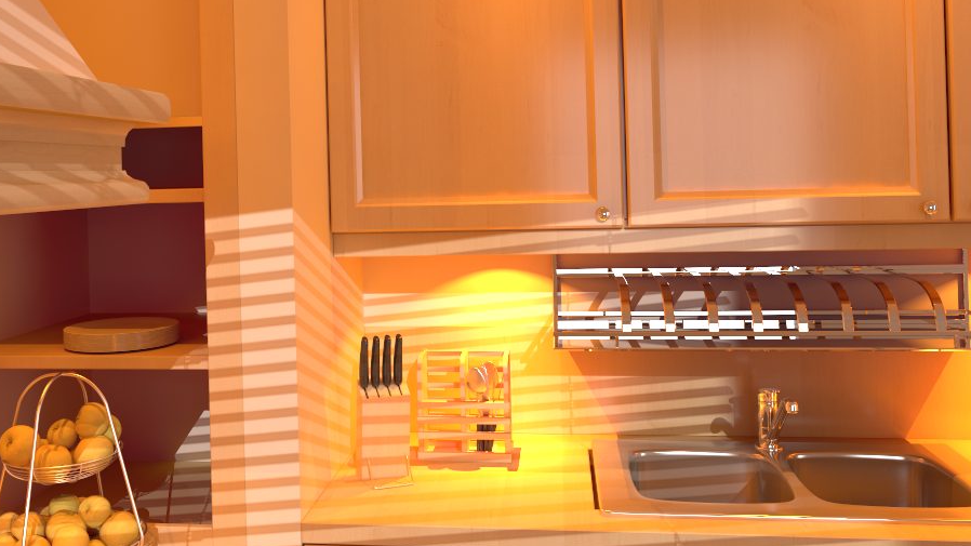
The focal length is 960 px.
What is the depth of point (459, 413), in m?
2.034
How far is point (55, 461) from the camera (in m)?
1.546
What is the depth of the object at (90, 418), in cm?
161.9
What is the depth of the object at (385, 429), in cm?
195.1
